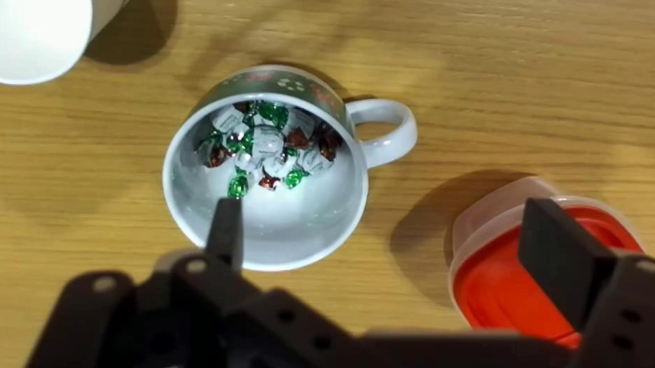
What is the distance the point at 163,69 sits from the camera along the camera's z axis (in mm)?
351

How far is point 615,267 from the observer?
4.93 inches

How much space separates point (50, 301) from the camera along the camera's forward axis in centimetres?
45.1

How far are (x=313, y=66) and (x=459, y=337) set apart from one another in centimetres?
27.8

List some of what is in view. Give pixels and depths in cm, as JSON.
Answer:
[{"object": "green-and-white ceramic cup", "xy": [308, 222], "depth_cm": 35.2}]

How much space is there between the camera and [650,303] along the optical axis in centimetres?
10.2

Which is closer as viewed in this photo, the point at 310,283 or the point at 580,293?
the point at 580,293

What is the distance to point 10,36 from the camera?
0.241m

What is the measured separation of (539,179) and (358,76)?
0.506 feet

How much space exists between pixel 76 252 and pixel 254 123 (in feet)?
0.684

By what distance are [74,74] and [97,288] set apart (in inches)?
11.86

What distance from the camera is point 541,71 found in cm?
35.7

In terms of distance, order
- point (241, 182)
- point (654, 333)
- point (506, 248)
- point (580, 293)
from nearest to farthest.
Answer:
point (654, 333), point (580, 293), point (506, 248), point (241, 182)

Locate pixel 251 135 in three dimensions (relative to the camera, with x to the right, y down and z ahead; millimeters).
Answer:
(-50, -32, 334)

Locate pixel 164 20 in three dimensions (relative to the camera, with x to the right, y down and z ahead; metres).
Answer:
(-0.110, -0.110, 0.335)

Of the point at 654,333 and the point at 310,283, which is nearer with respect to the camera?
the point at 654,333

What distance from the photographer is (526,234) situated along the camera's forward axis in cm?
16.4

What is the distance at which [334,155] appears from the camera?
0.353 m
